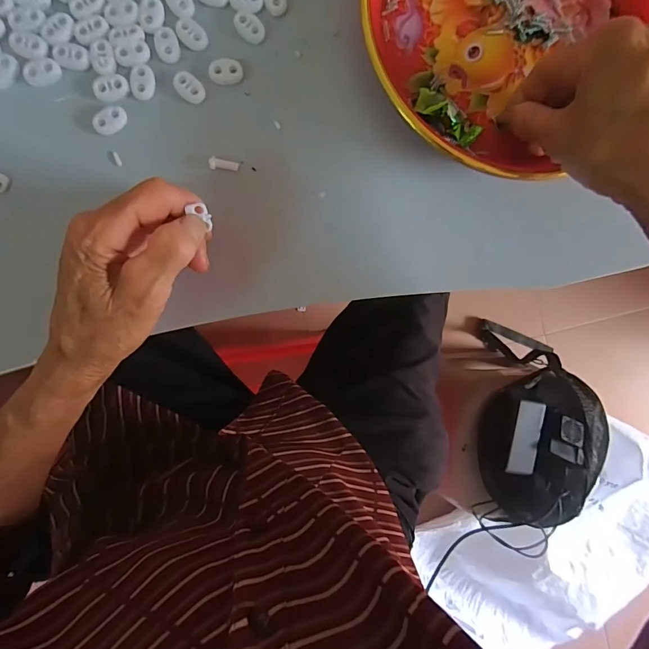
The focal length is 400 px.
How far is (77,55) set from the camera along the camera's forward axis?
25.4cm

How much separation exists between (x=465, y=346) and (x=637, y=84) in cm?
91.4

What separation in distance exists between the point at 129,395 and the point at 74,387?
21.8 centimetres

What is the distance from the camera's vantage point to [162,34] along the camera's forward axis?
0.852ft

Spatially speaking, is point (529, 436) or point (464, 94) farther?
point (529, 436)

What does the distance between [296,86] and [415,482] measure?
400 mm

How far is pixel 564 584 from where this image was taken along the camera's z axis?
3.069 ft

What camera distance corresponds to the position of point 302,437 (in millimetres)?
417

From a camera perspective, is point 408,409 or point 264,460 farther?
point 408,409

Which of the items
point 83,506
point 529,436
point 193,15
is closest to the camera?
point 193,15

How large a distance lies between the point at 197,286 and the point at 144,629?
0.180 m

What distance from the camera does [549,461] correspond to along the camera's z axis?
0.667 metres

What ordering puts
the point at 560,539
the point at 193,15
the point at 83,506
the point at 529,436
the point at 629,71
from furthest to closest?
1. the point at 560,539
2. the point at 529,436
3. the point at 83,506
4. the point at 193,15
5. the point at 629,71

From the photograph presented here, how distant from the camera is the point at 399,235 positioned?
0.286m

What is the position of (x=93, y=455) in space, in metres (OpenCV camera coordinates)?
(-0.233, 0.133, 0.401)

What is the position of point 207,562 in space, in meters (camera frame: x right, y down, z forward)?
(-0.066, 0.135, 0.224)

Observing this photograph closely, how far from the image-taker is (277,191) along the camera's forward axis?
0.273 metres

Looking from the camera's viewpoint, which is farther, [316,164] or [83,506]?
[83,506]

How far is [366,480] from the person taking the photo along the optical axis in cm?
40.6

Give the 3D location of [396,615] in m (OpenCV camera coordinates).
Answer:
(0.038, 0.153, 0.208)

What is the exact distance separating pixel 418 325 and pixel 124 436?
353 millimetres

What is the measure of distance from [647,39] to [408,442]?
37.9cm

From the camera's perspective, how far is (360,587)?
0.227 meters
